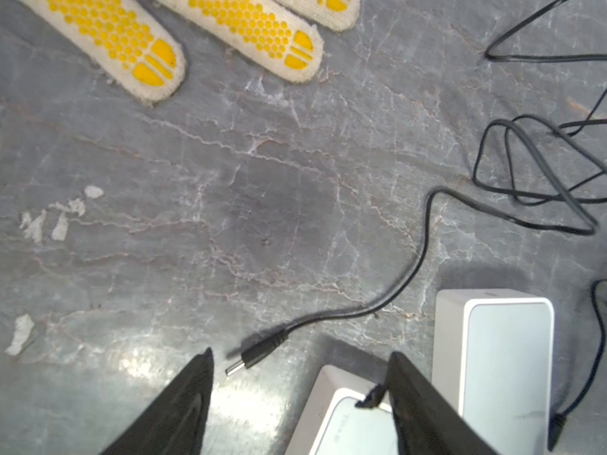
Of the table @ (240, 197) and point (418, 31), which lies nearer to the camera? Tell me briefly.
The table @ (240, 197), I think.
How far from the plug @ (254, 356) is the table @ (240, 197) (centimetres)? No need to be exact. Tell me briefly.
Looks like 8 cm.
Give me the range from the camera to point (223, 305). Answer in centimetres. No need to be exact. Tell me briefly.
Estimated at 14 cm.
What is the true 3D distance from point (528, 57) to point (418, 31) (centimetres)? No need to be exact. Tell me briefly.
About 9 cm, straight-line.
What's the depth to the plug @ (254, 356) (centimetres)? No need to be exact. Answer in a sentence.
It's roughly 14 cm from the lens.
